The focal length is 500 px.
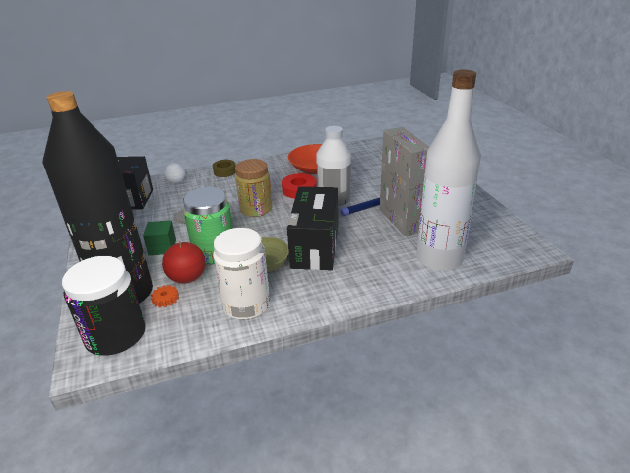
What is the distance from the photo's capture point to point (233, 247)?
666mm

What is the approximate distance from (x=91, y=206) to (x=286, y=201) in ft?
1.38

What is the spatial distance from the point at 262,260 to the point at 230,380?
3.720ft

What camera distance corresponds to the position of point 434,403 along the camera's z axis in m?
1.60

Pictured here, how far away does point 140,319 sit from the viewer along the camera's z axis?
0.69 metres

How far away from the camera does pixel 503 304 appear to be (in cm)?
196.7

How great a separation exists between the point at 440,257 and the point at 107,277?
0.48m

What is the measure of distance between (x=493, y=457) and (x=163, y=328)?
1147 mm

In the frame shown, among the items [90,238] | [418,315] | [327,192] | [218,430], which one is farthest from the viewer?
[418,315]

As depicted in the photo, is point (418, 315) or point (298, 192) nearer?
point (298, 192)

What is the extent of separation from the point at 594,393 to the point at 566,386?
81 mm

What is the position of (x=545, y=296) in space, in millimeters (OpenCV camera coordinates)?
(917, 237, 2001)

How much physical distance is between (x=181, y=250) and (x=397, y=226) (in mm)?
377

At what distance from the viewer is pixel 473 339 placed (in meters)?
1.82

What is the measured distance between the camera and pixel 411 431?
5.000 ft

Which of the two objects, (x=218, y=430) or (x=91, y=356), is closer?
(x=91, y=356)

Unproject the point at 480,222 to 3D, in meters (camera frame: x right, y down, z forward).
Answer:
(0.301, -0.026, 0.914)

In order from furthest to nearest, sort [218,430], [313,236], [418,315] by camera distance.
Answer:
[418,315], [218,430], [313,236]

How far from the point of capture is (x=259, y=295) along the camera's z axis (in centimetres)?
70.4

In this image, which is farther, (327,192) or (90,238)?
(327,192)

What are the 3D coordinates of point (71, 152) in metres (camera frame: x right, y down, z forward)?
(-0.298, -0.103, 0.616)

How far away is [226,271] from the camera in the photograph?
2.200 feet

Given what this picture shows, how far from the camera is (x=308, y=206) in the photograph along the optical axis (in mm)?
823
